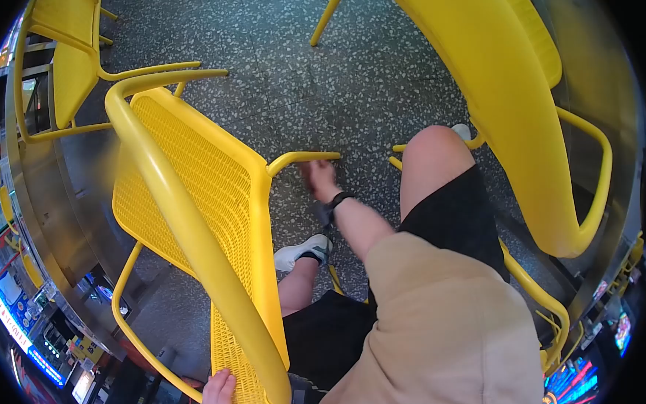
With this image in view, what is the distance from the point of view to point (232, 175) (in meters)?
0.411

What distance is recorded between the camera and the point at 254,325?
134 millimetres

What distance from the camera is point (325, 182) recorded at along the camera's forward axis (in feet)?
1.934

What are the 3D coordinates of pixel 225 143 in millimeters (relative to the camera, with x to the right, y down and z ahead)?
(-180, -109, 384)

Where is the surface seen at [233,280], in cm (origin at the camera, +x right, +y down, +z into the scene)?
(-5.7, 5.1, 13.0)

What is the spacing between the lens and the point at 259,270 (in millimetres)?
295

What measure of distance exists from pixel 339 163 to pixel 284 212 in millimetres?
291

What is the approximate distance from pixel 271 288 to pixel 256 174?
8.48 inches

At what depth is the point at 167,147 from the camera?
0.387 metres

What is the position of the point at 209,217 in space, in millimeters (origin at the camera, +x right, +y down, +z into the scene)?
(-249, 34, 456)

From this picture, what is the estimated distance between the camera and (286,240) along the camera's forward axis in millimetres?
944

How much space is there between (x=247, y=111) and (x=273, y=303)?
0.688m

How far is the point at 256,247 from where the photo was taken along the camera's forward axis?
1.080 feet

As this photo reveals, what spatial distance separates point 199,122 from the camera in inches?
14.49

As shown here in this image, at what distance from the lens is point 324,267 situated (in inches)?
39.71
